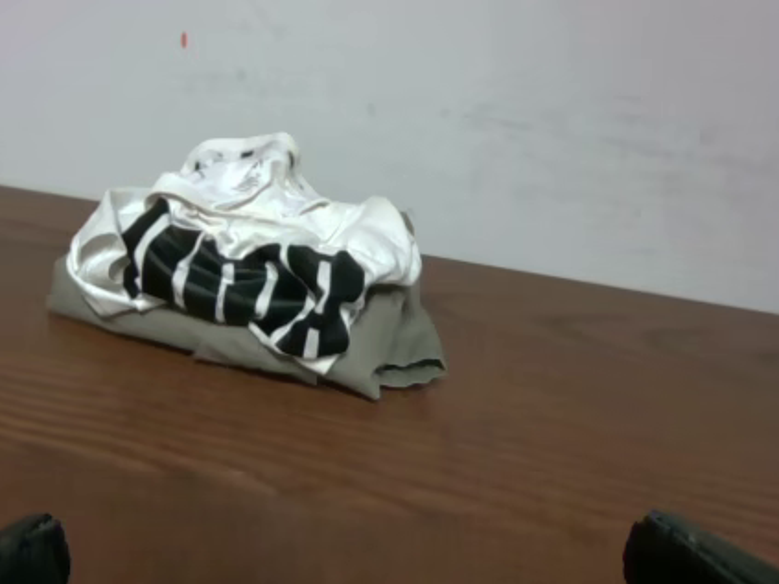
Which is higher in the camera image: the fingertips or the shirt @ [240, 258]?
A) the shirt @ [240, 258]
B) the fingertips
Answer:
A
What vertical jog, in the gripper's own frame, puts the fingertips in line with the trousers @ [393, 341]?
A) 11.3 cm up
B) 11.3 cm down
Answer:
B
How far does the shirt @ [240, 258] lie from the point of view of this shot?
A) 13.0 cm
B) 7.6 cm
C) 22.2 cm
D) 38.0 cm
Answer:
D
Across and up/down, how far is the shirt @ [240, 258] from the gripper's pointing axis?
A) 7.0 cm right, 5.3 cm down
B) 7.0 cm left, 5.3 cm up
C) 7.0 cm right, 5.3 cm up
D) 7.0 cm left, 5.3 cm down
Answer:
D
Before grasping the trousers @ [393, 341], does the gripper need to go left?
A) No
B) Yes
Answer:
A
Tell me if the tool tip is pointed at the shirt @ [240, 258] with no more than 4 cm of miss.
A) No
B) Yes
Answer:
A
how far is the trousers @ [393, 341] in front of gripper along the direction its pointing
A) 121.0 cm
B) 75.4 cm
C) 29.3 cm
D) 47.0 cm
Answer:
C
